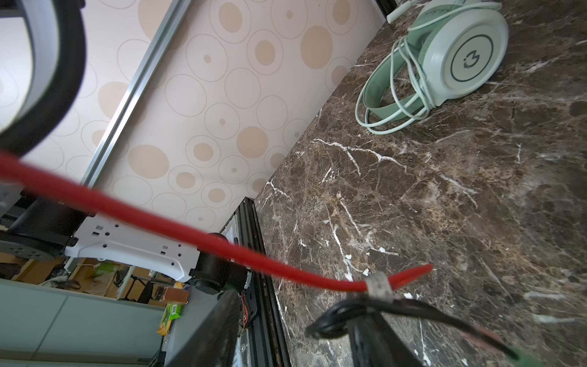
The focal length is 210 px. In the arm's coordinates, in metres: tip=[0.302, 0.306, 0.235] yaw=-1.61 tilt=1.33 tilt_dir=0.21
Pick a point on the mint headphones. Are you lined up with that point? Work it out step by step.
Mint headphones: at (453, 45)
Spot straight below the gripper: (448, 346)
Offset right in the picture ≈ 0.163 m
Offset up in the picture ≈ 0.266 m
Picture right, in the arm's axes = (cos(yaw), sin(yaw)) = (cos(-1.61), sin(-1.61)) = (-0.039, -0.999)
Picture up, in the arm's axes = (-sin(yaw), cos(yaw)) = (0.999, -0.039)
Move = offset right × picture right + offset up × picture up = 0.163 × (-0.039, -0.999) + 0.266 × (0.999, -0.039) = (0.259, -0.173) m
New position = tip + move = (0.302, 0.306) + (0.259, -0.173) = (0.561, 0.133) m
Length of the move = √(0.259² + (-0.173)²) = 0.311 m
Lined up (within 0.02 m)? 0.311 ≥ 0.02, so no
